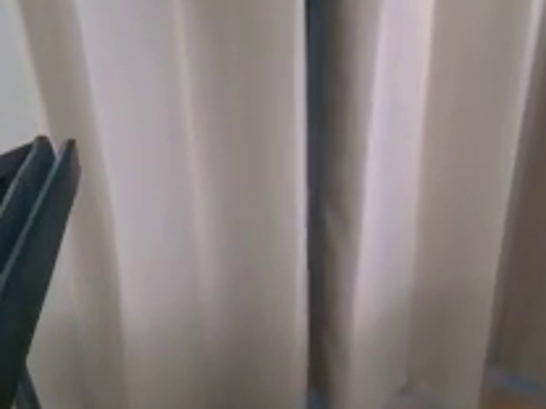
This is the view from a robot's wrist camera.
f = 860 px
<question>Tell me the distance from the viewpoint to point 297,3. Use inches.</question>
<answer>31.2 inches.</answer>
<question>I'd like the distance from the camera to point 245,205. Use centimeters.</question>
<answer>99.8 centimeters.</answer>
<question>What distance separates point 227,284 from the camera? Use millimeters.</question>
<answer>1113 millimeters.</answer>
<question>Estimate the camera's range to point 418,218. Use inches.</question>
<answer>43.4 inches.</answer>
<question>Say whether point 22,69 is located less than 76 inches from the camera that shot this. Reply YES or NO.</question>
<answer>YES.</answer>
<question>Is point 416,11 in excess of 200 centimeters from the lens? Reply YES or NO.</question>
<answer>NO.</answer>
